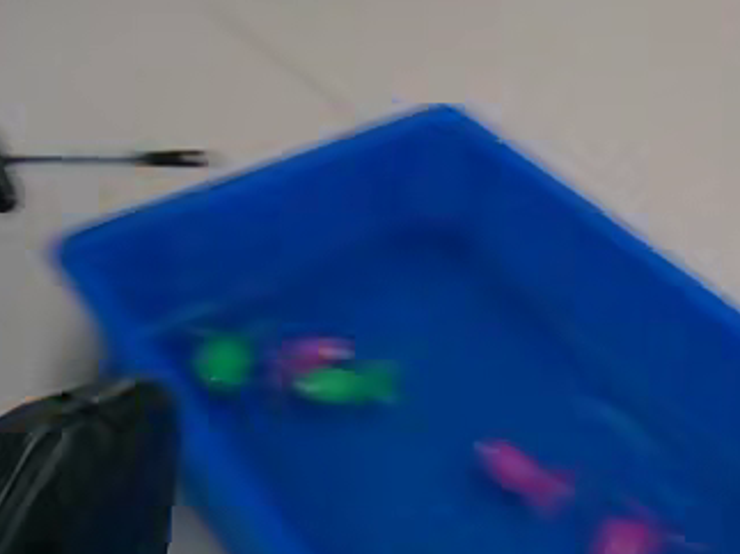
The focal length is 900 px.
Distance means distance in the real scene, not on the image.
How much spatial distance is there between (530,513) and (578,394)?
0.201 ft

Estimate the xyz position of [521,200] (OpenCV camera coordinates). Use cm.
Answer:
(6.3, -3.2, 37.3)

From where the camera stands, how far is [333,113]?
20.71 inches

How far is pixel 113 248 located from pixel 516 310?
0.164 meters

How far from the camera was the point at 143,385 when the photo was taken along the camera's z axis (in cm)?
9.2

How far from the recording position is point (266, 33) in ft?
2.033

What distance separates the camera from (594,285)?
0.349 metres

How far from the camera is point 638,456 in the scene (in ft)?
1.053

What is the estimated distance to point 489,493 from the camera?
0.308m

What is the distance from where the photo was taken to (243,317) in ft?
1.227

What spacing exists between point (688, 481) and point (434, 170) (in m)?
0.173

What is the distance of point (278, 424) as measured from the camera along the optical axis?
0.332m

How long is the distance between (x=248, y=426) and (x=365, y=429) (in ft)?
0.141

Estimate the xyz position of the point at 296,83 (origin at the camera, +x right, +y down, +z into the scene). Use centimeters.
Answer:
(-4.4, -11.8, 56.0)

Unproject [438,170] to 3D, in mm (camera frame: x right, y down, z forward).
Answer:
(31, -47, 402)

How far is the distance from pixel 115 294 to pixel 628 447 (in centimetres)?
19.9

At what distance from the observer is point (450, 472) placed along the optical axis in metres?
0.315
